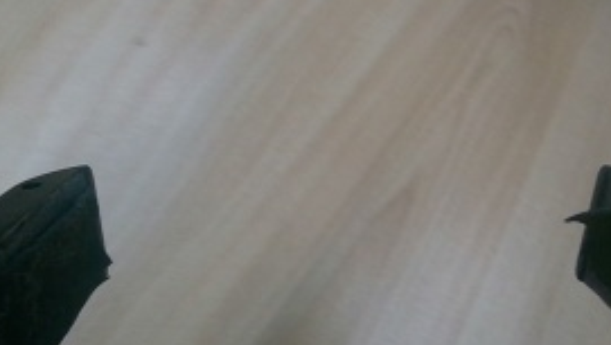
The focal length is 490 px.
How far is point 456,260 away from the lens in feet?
0.559

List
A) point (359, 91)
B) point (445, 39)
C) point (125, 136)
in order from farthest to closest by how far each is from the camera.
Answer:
point (445, 39) → point (359, 91) → point (125, 136)

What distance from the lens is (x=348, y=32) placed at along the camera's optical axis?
8.09 inches

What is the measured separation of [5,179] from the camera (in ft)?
0.482

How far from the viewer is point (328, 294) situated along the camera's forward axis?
154mm

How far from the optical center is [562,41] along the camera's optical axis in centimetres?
23.6

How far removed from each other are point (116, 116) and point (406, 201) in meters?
0.105

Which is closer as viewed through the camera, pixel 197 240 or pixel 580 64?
pixel 197 240

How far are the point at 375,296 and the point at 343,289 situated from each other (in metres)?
0.010

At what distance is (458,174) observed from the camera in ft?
0.613

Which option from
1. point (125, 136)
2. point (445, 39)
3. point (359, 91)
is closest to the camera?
point (125, 136)

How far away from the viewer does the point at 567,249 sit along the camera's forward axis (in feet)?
0.602

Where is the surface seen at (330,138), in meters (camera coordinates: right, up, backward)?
(0.009, 0.012, -0.180)

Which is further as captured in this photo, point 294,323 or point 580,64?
point 580,64

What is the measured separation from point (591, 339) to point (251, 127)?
0.465 feet

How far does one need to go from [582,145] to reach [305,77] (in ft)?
0.404

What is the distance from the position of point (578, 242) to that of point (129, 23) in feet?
0.619

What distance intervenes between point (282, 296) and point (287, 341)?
0.045 feet

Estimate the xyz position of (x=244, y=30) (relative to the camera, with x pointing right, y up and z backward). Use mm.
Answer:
(-24, 56, -194)

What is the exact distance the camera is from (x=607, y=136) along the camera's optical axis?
8.48 inches

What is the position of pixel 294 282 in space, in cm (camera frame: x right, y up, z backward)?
(-0.4, -3.5, -15.3)

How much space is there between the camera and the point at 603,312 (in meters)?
0.175

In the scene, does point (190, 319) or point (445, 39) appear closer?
point (190, 319)
